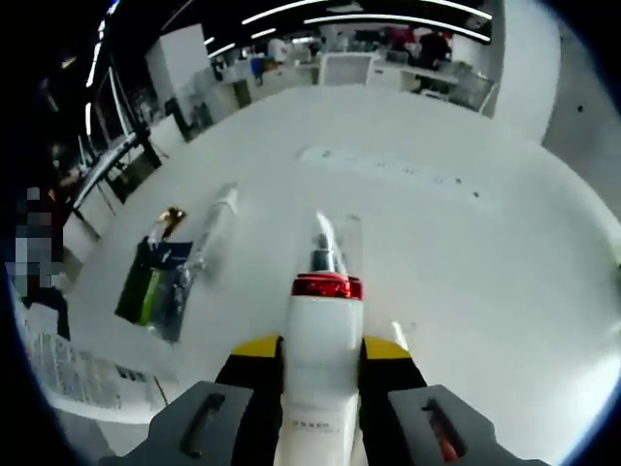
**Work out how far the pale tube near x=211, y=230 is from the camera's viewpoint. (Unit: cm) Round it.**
18 centimeters

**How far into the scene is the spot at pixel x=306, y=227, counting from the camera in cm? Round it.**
21 centimeters

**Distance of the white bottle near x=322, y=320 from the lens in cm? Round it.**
9 centimeters

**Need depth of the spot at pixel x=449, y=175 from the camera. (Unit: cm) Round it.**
24 centimeters

